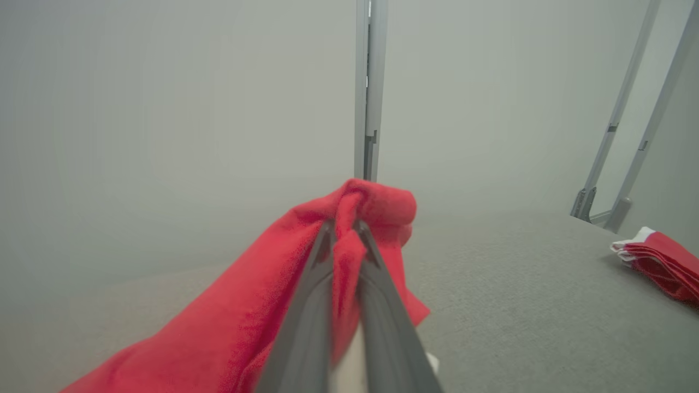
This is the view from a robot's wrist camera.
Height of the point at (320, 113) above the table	7.8 inches
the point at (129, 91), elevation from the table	10.1 inches
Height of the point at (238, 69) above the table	11.5 inches
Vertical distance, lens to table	9.4 inches
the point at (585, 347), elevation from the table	0.0 inches
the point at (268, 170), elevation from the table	2.9 inches
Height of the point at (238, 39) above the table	13.6 inches
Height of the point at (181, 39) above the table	13.6 inches
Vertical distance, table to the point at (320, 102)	8.8 inches
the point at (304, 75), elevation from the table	11.1 inches
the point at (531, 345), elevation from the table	0.0 inches
